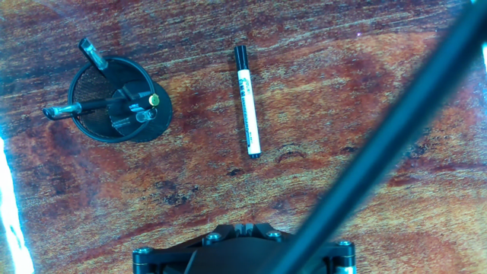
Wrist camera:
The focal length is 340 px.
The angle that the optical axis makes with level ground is 87°.
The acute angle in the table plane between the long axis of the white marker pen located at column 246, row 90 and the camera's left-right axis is 83°.
